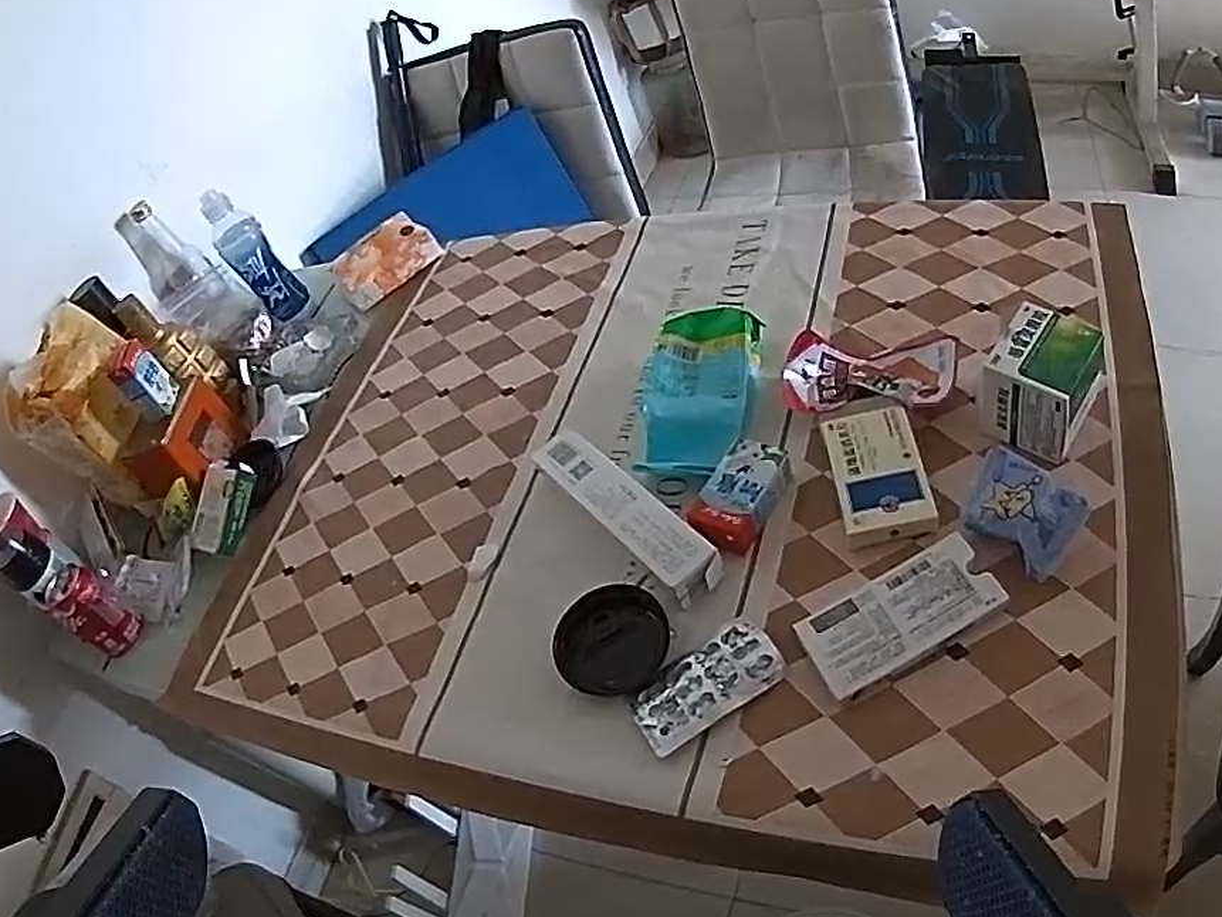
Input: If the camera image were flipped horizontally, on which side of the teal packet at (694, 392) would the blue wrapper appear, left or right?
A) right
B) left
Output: B
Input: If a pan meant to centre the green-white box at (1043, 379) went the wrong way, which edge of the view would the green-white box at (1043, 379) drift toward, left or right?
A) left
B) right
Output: B
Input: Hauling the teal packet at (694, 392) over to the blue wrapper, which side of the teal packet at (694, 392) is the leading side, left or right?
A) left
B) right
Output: B
